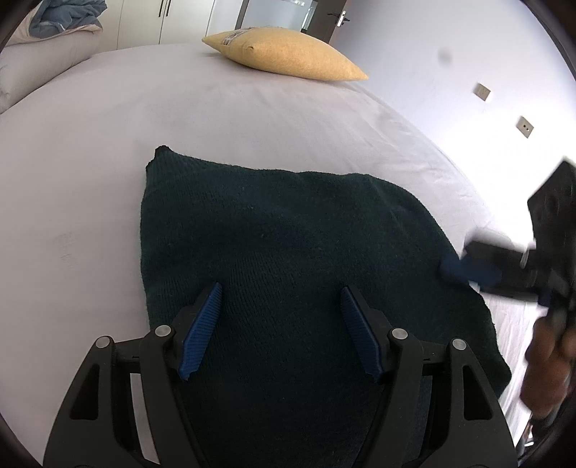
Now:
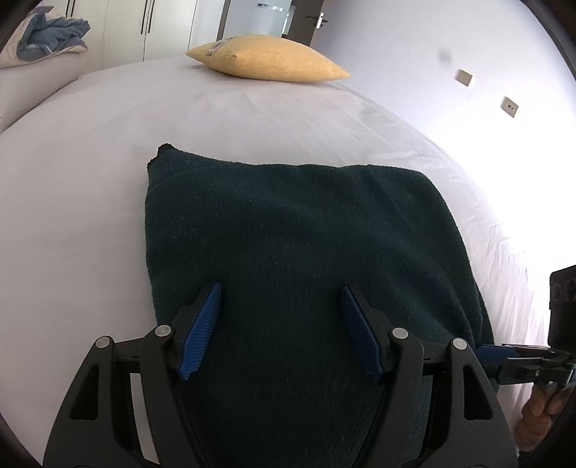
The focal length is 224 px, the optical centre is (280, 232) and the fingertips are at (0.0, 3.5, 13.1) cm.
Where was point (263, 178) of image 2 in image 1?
[263, 183]
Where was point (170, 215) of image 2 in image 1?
[167, 220]
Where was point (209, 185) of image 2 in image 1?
[209, 189]
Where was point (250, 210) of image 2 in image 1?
[250, 217]
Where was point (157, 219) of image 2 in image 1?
[154, 223]
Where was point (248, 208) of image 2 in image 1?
[248, 215]
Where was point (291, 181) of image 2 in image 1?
[291, 186]
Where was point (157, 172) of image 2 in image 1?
[154, 175]
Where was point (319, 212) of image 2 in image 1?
[319, 224]
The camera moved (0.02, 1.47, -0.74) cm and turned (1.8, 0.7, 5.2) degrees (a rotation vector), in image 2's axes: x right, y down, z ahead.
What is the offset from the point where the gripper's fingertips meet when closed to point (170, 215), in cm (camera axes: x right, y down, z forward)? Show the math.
Same point in image 1: (167, 220)
Lens distortion: small
With the camera's turn undone = (167, 220) rotated by (-1.8, -0.7, -5.2) degrees = (163, 237)
Disparity in y = 237 - 215 = 22 px
Pixels from centre = 237 - 232 = 5 px
Depth = (focal length · move down - pixels from centre · move ahead) / disparity = (224 · 1.47 - 5 · (-0.74)) / 22 = (329.28 - (-3.7)) / 22 = 332.98 / 22 = 15.1 cm
Right of the camera ≈ -8.2 cm
Down from the camera ≈ -1.2 cm
Offset = (right, down, depth) - fingertips = (-8.2, -1.2, 15.1) - (0.0, 3.5, 13.1) = (-8.2, -4.7, 2.0) cm
If I closed now, would that point be between the fingertips? no
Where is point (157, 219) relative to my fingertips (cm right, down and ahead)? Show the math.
Same point in image 1: (154, 223)
Lens distortion: large, but it mostly cancels out here
With the camera's turn undone = (154, 223) rotated by (-1.8, -0.7, -5.2) degrees = (150, 242)
Disparity in y = 242 - 219 = 23 px
Pixels from centre = 242 - 232 = 10 px
Depth = (focal length · move down - pixels from centre · move ahead) / disparity = (224 · 1.47 - 10 · (-0.74)) / 23 = (329.28 - (-7.4)) / 23 = 336.68 / 23 = 14.6 cm
Right of the camera ≈ -9.0 cm
Down from the camera ≈ -1.0 cm
Offset = (right, down, depth) - fingertips = (-9.0, -1.0, 14.6) - (0.0, 3.5, 13.1) = (-9.0, -4.5, 1.5) cm
If I closed now, would that point be between the fingertips? no
